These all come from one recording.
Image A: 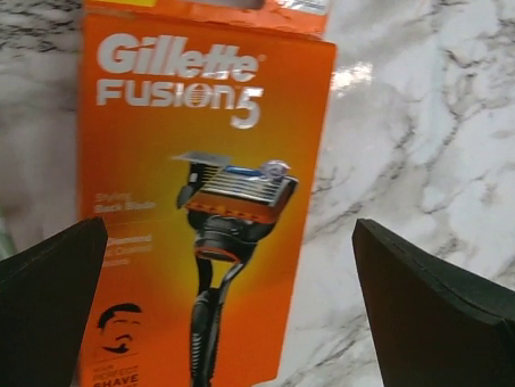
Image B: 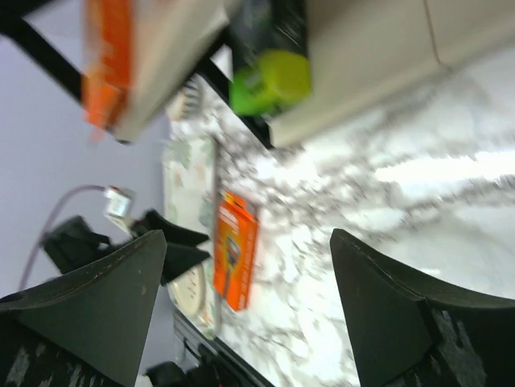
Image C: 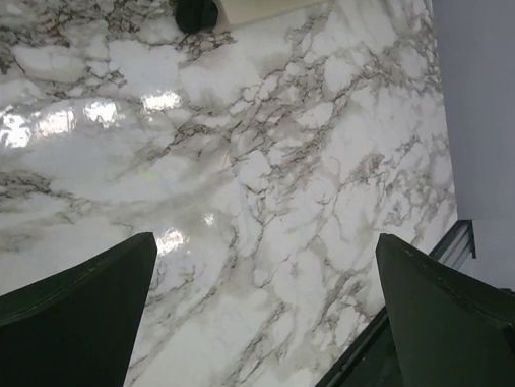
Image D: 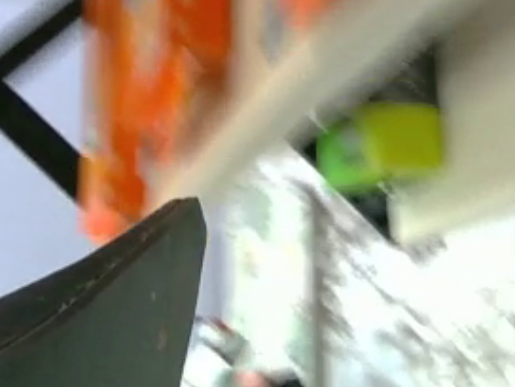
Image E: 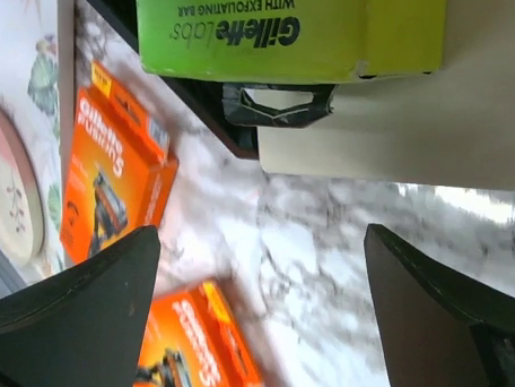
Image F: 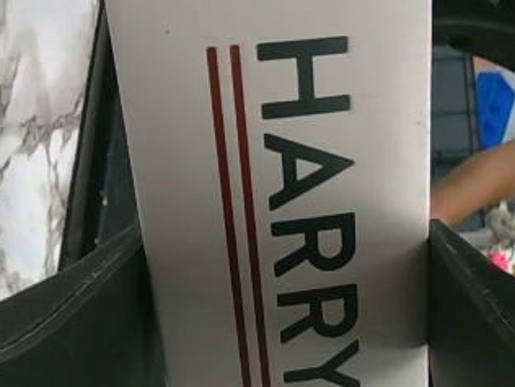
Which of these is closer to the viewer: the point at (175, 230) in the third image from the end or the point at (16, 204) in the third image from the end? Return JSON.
{"result": "point at (175, 230) in the third image from the end"}
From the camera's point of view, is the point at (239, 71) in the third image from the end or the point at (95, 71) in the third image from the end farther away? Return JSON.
{"result": "point at (95, 71) in the third image from the end"}
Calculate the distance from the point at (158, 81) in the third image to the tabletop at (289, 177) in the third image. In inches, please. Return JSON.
{"result_in": 6.7}
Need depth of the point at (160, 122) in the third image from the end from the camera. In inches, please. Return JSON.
{"result_in": 13.0}
